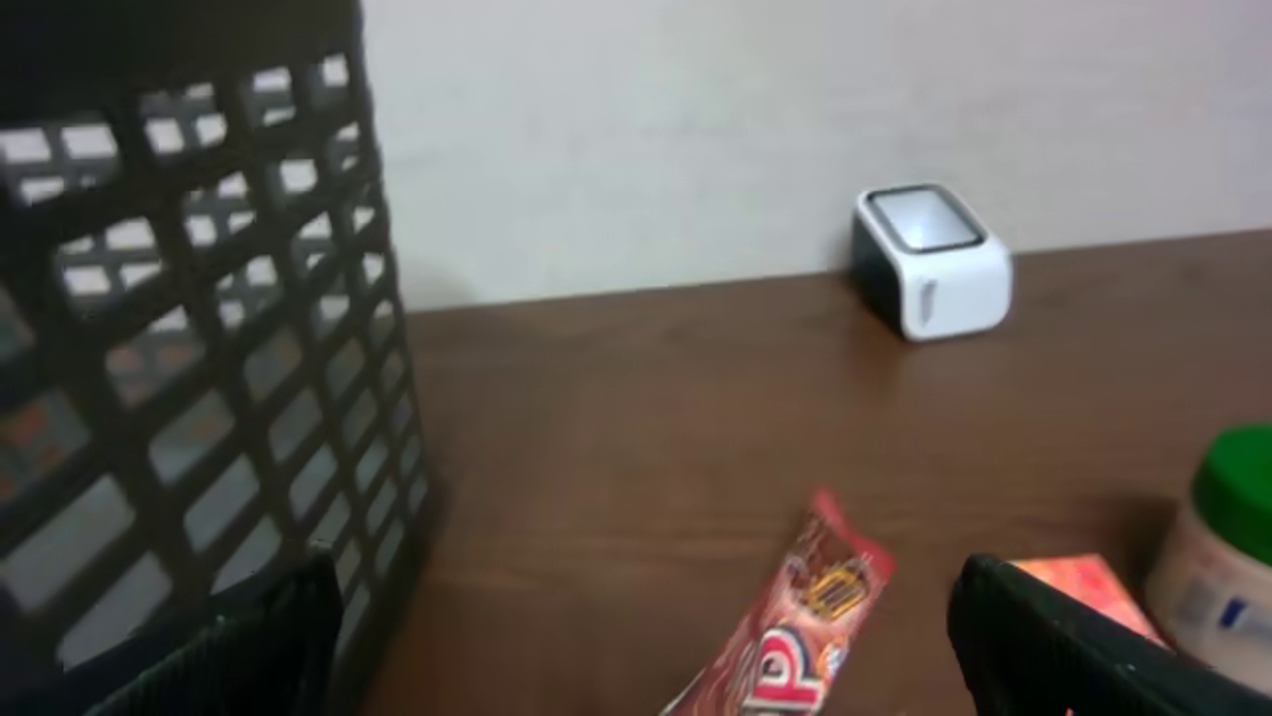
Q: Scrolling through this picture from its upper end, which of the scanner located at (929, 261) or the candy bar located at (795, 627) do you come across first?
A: the scanner
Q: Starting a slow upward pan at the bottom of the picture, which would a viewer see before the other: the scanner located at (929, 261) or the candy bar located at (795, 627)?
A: the candy bar
